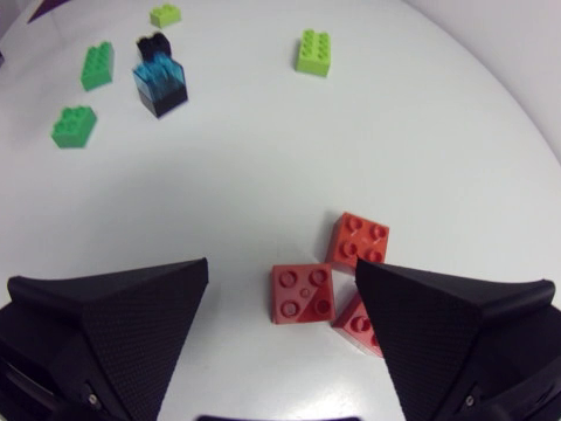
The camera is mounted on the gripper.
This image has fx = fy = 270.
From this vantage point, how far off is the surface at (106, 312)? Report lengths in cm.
It's 4.7 cm away.
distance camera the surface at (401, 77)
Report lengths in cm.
26.3 cm.
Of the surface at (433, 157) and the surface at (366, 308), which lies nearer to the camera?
Should be the surface at (366, 308).
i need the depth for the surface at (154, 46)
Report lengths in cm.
20.8 cm.
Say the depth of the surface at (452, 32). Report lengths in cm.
That's 39.0 cm.
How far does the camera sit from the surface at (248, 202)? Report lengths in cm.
Estimated at 17.3 cm.
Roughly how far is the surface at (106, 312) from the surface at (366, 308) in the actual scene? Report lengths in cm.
The distance is about 9.1 cm.
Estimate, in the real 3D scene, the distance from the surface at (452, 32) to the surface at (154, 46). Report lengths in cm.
It's about 58.0 cm.
